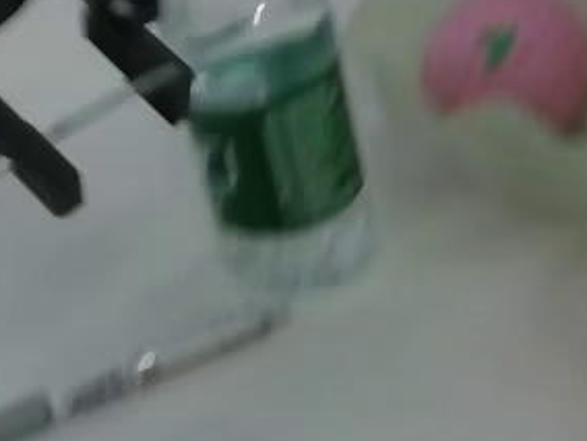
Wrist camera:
Please compute the straight-line distance between the bottle at [267, 110] and pixel [81, 106].
Options: 25.5 cm | 58.7 cm | 38.7 cm
Answer: 25.5 cm
Distance of pixel [507, 400] from the lens?
Options: 40.0 cm | 26.8 cm
Answer: 40.0 cm
Find the distance between pixel [507, 400] and pixel [315, 317].
Options: 4.5 cm | 2.3 cm | 8.5 cm
Answer: 8.5 cm
